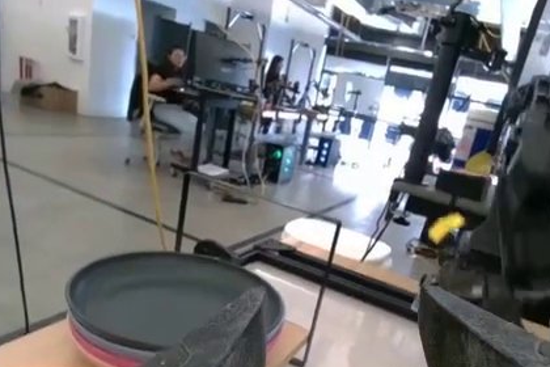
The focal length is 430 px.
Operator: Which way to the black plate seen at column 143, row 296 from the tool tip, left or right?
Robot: For the black plate seen at column 143, row 296, it's left.
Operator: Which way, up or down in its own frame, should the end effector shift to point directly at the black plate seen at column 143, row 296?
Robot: Move down.
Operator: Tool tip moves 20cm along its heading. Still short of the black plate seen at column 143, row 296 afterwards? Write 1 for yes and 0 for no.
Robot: 1
